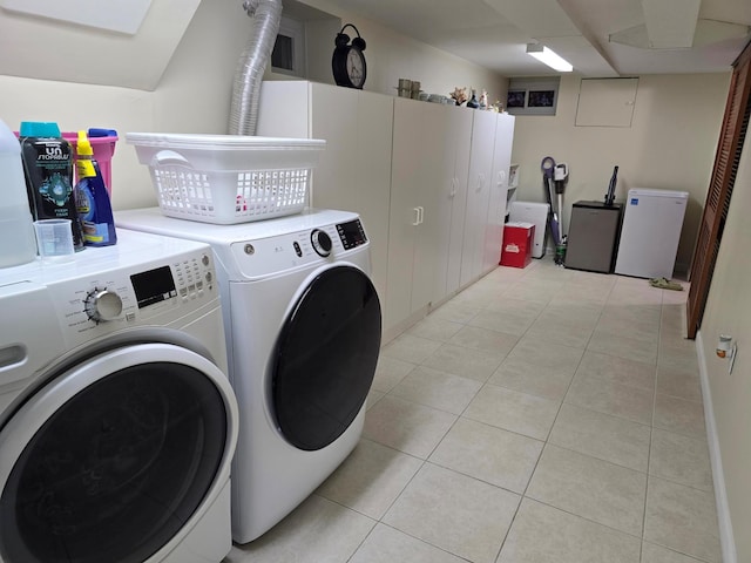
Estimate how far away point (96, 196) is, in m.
1.23
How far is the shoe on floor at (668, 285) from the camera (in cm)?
477.7
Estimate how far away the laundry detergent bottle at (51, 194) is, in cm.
112.9
